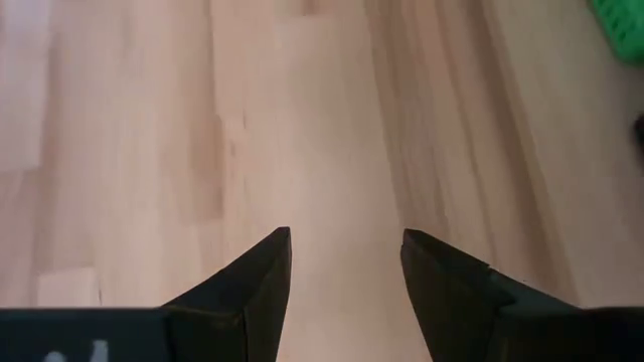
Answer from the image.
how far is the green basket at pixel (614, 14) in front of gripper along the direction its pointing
Approx. 12.0 cm.

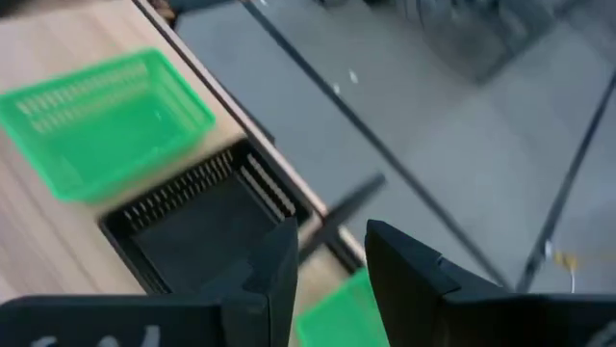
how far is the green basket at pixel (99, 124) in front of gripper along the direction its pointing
Approx. 24.4 cm.

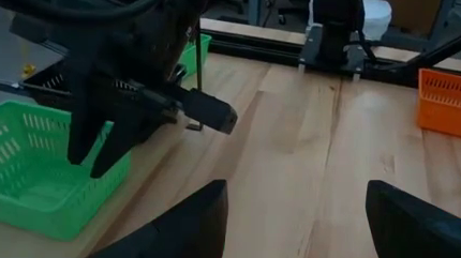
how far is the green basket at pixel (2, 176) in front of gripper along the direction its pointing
Approx. 21.2 cm.

